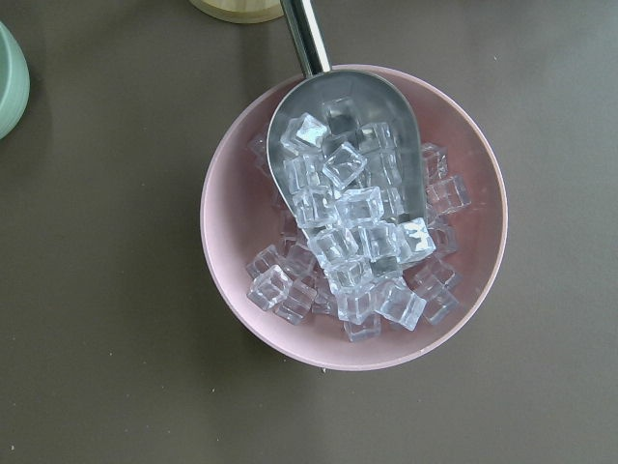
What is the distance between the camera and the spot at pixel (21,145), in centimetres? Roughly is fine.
It's roughly 41 cm from the lens.

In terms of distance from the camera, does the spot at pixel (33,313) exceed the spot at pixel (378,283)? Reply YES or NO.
YES.

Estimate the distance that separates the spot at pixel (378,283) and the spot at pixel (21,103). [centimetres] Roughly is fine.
Looks like 33 cm.

